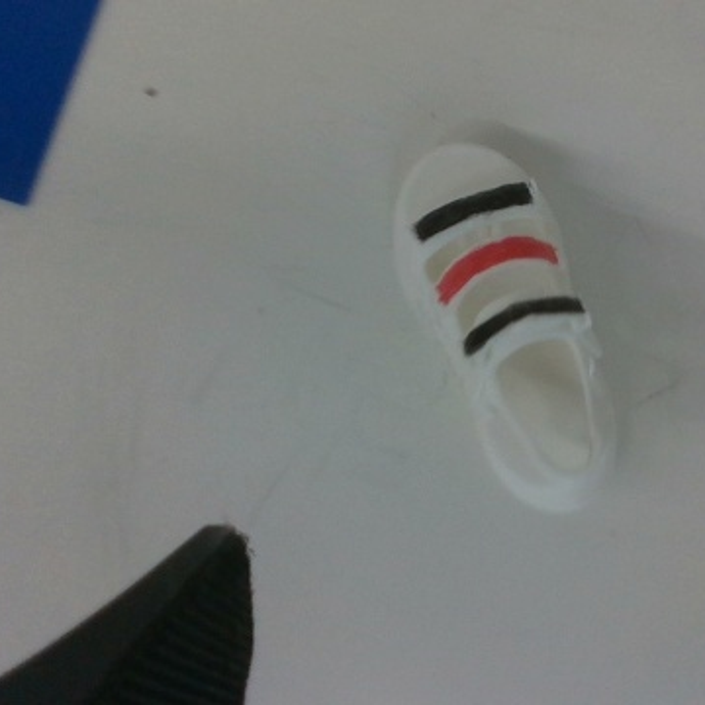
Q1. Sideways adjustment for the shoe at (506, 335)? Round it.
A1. Estimate: 1 centimetre to the right.

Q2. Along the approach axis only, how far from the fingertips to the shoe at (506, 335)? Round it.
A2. 16 centimetres more.

